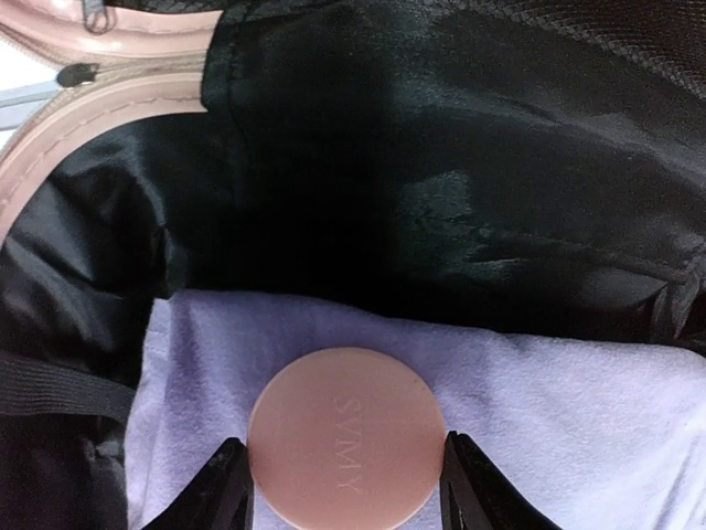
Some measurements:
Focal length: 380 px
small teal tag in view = 0
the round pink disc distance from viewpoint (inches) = 4
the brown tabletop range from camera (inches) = not in the image
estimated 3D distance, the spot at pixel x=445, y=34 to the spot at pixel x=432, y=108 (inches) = 1
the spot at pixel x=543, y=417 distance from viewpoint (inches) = 4
